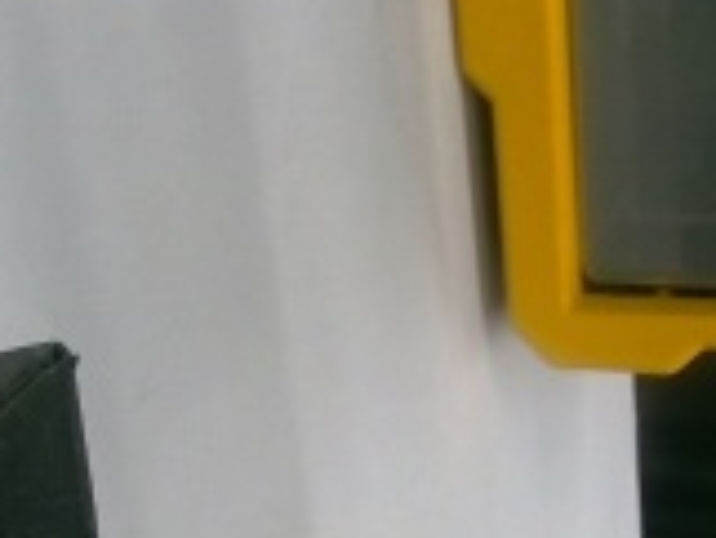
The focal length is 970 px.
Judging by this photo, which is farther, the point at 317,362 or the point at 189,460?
the point at 317,362

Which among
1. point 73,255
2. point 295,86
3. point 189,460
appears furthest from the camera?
point 295,86

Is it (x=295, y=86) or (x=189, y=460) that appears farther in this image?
(x=295, y=86)

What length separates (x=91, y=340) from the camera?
127mm

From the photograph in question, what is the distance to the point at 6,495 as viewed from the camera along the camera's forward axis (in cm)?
7.5

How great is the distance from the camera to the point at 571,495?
345 millimetres

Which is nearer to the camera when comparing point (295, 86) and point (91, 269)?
point (91, 269)

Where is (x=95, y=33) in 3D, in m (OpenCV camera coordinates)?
(-0.032, -0.029, 0.129)

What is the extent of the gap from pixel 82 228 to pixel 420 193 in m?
0.105

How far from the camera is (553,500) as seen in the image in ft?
1.057

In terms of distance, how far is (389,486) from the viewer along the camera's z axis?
8.05 inches

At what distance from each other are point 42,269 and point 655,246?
16.3 centimetres

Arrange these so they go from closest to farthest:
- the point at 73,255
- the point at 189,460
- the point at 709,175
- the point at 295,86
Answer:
1. the point at 73,255
2. the point at 189,460
3. the point at 295,86
4. the point at 709,175

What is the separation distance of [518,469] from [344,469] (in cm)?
11.2

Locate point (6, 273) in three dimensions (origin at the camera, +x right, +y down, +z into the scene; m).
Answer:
(-0.039, 0.001, 0.115)

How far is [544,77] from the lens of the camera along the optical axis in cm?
22.6

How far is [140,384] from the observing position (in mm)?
135

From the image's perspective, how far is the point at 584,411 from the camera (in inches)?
14.36

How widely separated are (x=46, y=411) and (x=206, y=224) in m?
0.071

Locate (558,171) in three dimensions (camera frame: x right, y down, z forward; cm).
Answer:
(4.9, -2.3, 23.2)

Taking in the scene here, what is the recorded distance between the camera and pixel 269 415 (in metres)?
0.163

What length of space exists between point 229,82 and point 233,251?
0.026 meters
